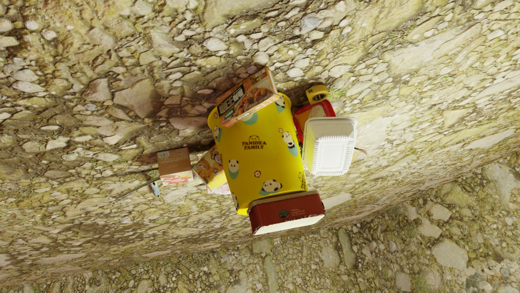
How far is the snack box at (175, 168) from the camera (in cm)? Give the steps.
Opposite edges: (171, 149), (178, 183)
True size ≈ 10.3 cm
Size in the image = sqrt((178 - 171)^2 + (183 - 149)^2) = 35 px
Focal length ≈ 370 px
Depth = focal length * true size / size in the image = 370 * 10.3 / 35 = 108.9 cm
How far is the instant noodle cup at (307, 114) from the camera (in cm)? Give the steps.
Opposite edges: (296, 130), (330, 102)
True size ≈ 12.5 cm
Size in the image = sqrt((330 - 296)^2 + (130 - 102)^2) = 44 px
Depth = focal length * true size / size in the image = 370 * 12.5 / 44 = 105.1 cm
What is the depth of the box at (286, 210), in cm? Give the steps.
Opposite edges: (249, 218), (323, 204)
True size ≈ 17.6 cm
Size in the image = sqrt((323 - 249)^2 + (218 - 204)^2) = 75 px
Depth = focal length * true size / size in the image = 370 * 17.6 / 75 = 86.8 cm
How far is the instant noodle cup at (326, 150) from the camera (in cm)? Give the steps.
Opposite edges: (329, 117), (329, 176)
True size ≈ 15.4 cm
Size in the image = 176 - 117 = 59 px
Depth = focal length * true size / size in the image = 370 * 15.4 / 59 = 96.6 cm
